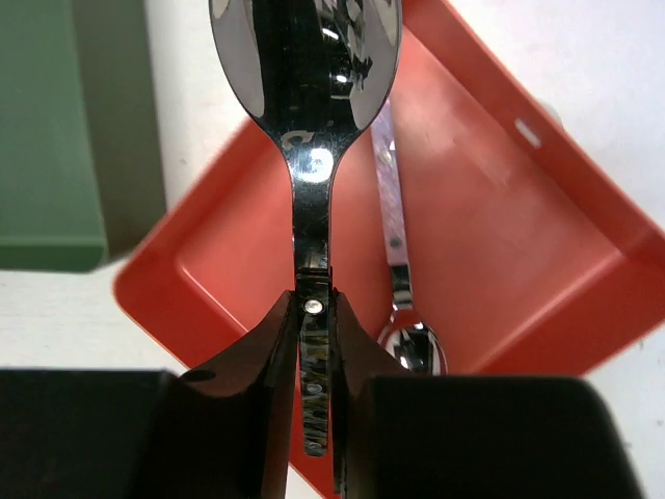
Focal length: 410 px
**Give me the depth of the silver spoon near column 307, row 62.**
10.1 cm, roughly.

**How much is the distance from the silver spoon near column 307, row 62 to the red tray near column 488, row 239?**
Estimated: 15.5 cm.

**Quick one: depth of the surface at column 143, row 87?**
About 21.9 cm.

**depth of the red tray near column 488, row 239**
It's about 22.0 cm away.

**Can you tell how far the surface at column 410, row 43 is from the camera?**
Its depth is about 20.3 cm.

**Determine the additional camera distance of the surface at column 336, row 318 over the surface at column 508, row 472.**
by 8.3 cm

**distance camera the surface at column 186, row 64**
Roughly 22.5 cm from the viewpoint.

